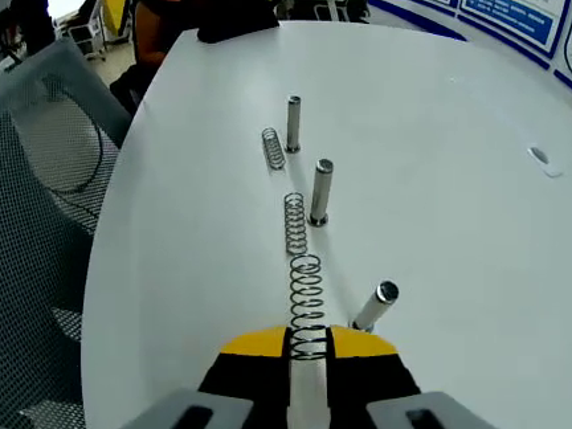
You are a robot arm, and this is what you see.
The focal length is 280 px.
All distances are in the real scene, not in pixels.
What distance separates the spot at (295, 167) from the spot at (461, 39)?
It's about 2913 millimetres.
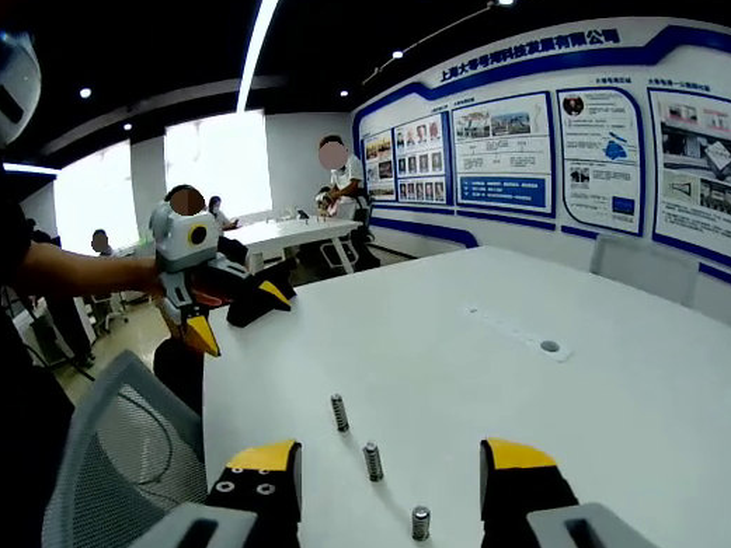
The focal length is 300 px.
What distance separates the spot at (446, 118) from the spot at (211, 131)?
It's about 3440 millimetres.
